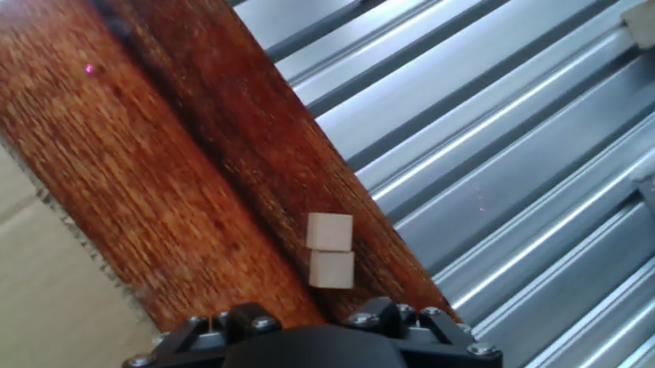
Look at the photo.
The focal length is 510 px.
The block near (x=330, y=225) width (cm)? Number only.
2.3

